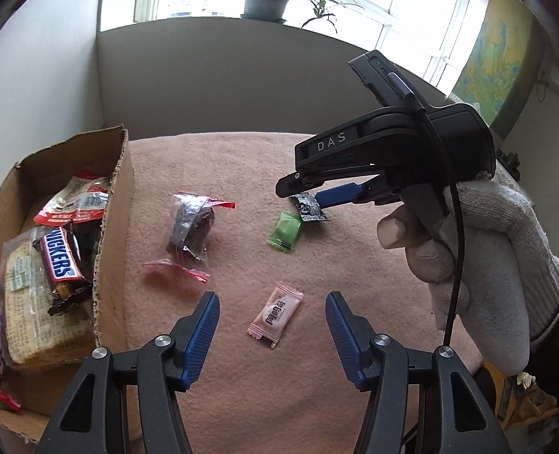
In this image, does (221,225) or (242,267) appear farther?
(221,225)

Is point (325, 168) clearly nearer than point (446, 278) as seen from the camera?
No

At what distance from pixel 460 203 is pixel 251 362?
16.1 cm

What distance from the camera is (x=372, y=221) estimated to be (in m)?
0.252

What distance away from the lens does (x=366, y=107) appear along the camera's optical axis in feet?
2.692

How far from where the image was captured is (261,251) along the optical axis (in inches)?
7.63

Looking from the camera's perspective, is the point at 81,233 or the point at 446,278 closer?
the point at 446,278

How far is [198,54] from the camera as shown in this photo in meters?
0.495

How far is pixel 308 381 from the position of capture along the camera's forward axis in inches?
5.10

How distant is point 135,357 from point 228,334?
83mm

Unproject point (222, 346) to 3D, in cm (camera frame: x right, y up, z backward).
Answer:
(-3.8, -7.9, -13.4)

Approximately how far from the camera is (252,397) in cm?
11.6

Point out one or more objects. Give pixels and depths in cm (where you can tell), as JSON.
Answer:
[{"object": "pink candy", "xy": [275, 319], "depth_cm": 15.5}, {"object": "cardboard box", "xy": [115, 198], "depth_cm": 12.9}, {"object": "red-trimmed clear packet", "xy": [192, 224]}, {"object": "green candy", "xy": [286, 230], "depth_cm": 20.9}, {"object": "black candy", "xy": [309, 207], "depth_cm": 23.1}]

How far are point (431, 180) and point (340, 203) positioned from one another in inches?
4.40

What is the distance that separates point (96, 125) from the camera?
1.517ft

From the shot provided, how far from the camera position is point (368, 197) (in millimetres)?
206

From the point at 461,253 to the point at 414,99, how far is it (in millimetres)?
87

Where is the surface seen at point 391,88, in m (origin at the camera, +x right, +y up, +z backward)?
(0.072, 0.090, -0.115)
